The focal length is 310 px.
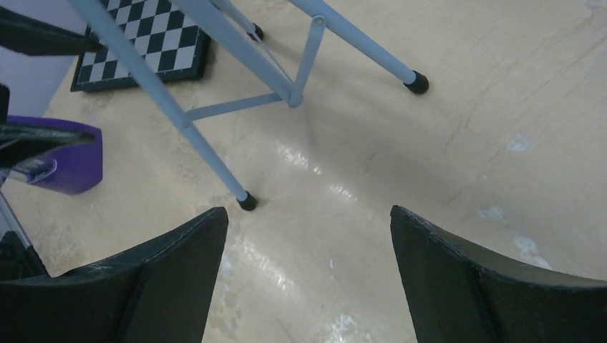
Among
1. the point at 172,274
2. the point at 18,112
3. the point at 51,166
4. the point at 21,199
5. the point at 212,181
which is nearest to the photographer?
the point at 172,274

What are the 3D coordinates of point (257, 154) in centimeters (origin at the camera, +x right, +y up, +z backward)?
(-6.7, 2.7, -40.1)

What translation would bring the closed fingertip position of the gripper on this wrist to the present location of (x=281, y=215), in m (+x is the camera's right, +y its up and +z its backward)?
(-0.031, -0.021, -0.221)

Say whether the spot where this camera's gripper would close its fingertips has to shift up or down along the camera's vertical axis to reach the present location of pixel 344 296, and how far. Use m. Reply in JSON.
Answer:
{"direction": "down", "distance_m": 0.099}

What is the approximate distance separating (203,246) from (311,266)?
23.9cm

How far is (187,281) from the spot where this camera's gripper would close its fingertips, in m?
0.06

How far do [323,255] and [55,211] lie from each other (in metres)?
0.52

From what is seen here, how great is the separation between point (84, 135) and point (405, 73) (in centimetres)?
26.8

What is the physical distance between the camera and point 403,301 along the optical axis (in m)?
0.30

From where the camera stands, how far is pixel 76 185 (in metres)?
0.51

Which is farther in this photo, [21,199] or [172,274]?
[21,199]

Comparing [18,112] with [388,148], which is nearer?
[388,148]

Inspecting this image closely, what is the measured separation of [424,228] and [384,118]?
25.0 centimetres

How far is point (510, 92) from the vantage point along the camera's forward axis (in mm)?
296

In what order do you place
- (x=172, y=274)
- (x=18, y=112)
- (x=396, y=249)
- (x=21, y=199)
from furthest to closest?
1. (x=18, y=112)
2. (x=21, y=199)
3. (x=396, y=249)
4. (x=172, y=274)

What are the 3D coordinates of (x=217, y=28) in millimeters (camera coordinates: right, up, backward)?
(-64, 103, -215)

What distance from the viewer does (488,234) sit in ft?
0.92

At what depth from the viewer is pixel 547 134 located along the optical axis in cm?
27.7

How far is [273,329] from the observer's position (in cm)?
34.4

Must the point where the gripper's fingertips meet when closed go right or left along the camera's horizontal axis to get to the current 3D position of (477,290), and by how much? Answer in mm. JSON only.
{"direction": "right", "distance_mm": 41}

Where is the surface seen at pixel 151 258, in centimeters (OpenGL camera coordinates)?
(-4.3, -2.3, -8.4)

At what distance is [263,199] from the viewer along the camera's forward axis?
0.38 m

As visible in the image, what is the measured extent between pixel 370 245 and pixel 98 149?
49.0cm

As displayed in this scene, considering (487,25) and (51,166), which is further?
(51,166)

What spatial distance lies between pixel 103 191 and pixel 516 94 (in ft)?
1.95

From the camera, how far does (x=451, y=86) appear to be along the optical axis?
32.0cm

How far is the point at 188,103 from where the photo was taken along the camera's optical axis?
1.547ft
